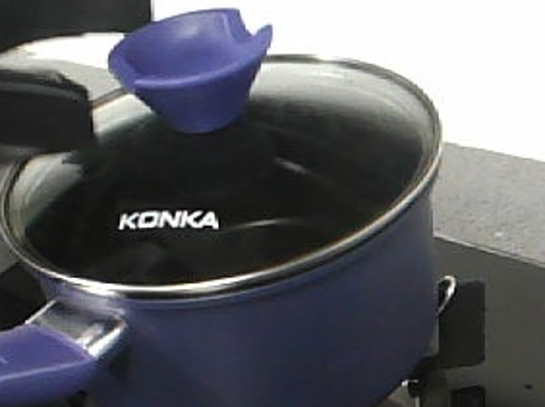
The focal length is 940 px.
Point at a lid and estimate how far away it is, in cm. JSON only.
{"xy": [163, 209], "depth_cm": 33.2}
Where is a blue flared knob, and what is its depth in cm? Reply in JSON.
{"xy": [188, 64], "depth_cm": 34.8}
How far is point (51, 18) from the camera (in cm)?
37.8
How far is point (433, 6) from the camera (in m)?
0.591
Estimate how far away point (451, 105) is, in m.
0.624
